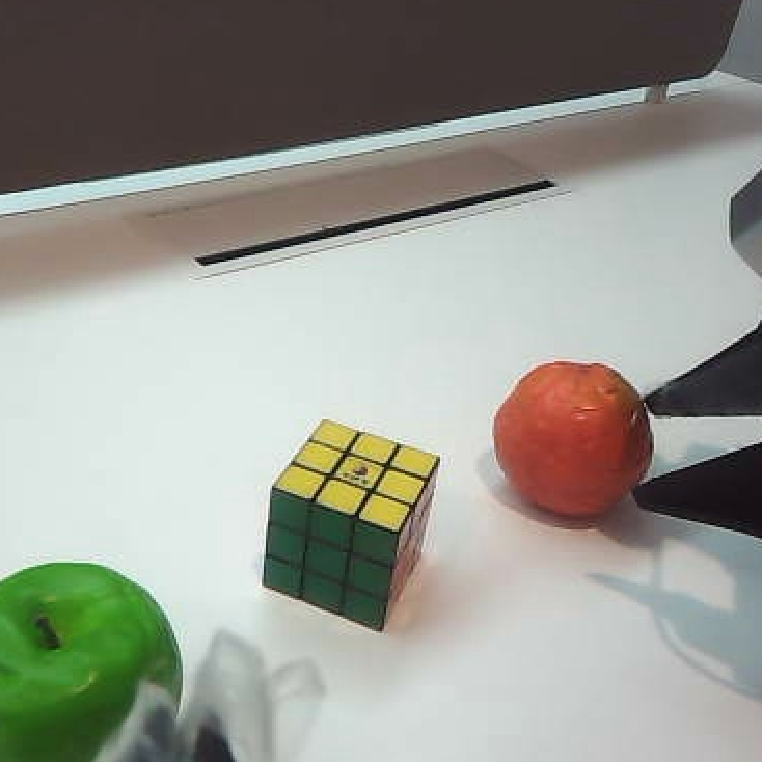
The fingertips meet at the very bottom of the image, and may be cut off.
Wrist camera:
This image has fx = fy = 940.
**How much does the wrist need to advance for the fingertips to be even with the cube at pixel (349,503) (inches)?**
9.7 inches

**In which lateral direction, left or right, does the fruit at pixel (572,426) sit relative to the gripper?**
right

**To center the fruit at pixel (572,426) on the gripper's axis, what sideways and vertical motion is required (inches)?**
right by 5.8 inches; down by 6.2 inches

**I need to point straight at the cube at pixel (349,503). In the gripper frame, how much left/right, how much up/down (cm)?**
right by 3.8 centimetres; down by 15.4 centimetres

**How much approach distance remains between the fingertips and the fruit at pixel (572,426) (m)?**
0.313 metres

